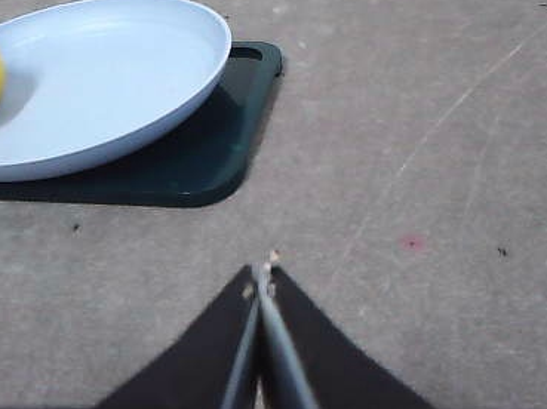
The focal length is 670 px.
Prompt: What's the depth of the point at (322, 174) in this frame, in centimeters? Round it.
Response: About 34 cm.

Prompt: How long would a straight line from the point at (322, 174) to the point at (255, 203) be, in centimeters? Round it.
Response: My estimate is 4 cm.

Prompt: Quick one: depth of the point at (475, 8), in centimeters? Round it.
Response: Depth: 47 cm.

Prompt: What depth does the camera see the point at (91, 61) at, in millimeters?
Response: Looks like 434 mm.

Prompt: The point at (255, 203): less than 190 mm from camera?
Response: Nope.

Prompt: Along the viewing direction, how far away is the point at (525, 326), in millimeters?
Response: 256 mm from the camera.

